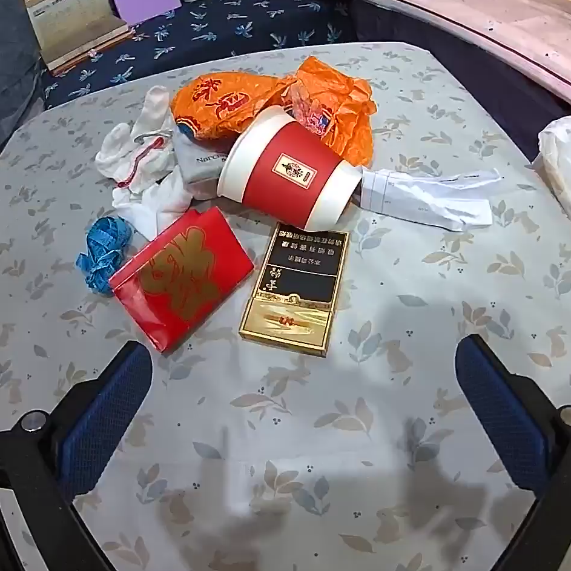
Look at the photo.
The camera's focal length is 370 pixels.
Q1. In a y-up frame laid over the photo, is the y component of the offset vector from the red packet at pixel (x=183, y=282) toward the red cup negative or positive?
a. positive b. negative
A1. a

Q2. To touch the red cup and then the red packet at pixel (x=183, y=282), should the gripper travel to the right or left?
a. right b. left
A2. b

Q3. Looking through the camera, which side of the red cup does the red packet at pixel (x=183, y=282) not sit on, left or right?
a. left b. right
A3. b

